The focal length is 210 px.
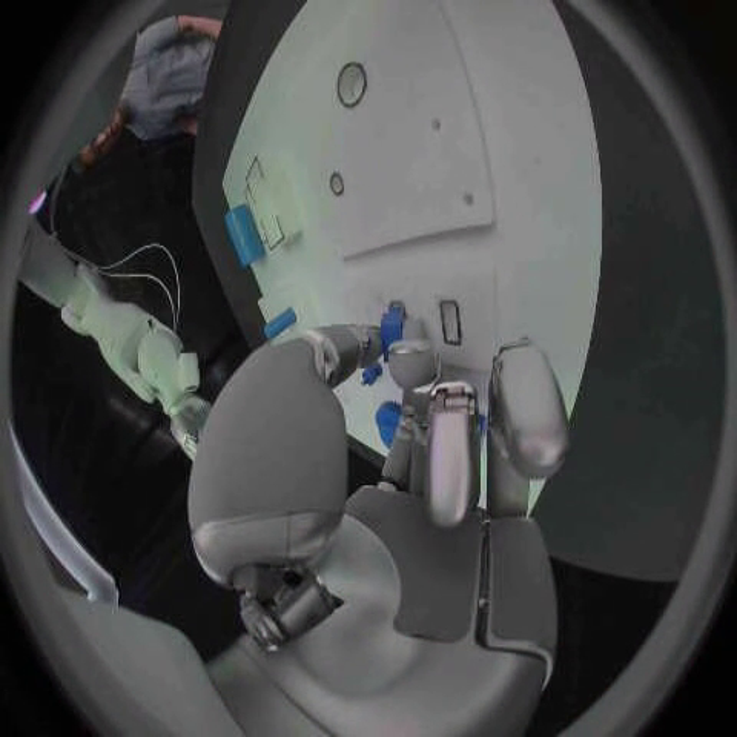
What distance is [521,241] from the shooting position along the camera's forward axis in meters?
0.075

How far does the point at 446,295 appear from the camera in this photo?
0.111m

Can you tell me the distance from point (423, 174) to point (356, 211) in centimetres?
4.9

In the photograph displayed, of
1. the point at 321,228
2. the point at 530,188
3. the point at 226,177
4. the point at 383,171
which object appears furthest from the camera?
the point at 226,177

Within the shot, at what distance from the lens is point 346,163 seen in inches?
4.06

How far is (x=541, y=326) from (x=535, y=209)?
4.7cm

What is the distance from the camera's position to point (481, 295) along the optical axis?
9.8 centimetres

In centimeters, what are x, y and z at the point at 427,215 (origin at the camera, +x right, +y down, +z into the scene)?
(2.8, -6.2, 9.3)

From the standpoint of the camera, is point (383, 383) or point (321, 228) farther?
point (383, 383)

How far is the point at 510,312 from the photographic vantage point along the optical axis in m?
0.095

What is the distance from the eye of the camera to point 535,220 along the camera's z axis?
0.066 meters

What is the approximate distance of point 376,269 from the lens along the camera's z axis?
138mm

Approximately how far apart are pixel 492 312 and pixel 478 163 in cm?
6.0

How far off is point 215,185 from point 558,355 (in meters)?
0.474

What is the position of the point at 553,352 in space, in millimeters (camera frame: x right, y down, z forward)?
(98, -7, 87)

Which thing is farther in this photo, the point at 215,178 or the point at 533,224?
the point at 215,178

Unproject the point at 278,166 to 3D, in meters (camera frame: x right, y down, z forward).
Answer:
(-0.080, -0.138, 0.134)

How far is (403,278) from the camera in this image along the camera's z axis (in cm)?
12.7

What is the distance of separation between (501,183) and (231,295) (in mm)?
548

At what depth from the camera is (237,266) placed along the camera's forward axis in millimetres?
323

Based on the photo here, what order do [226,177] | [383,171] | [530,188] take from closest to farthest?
[530,188]
[383,171]
[226,177]

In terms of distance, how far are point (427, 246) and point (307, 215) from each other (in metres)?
0.107

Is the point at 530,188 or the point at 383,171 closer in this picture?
the point at 530,188
